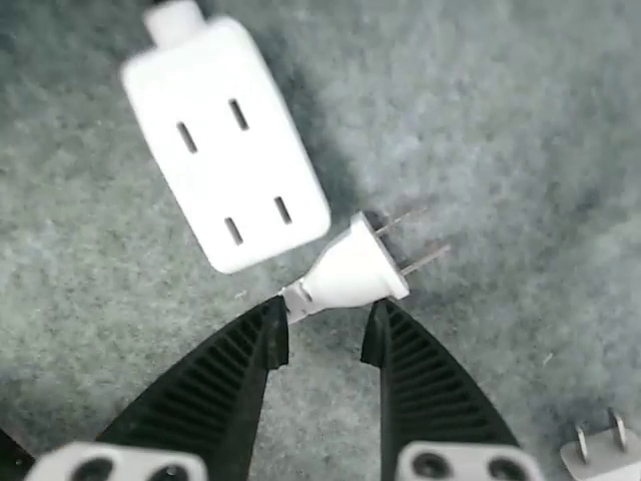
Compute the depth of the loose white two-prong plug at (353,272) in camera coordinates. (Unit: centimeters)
~12.6 cm.

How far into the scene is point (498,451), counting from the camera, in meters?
~0.075 m.

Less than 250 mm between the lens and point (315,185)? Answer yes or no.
Yes.

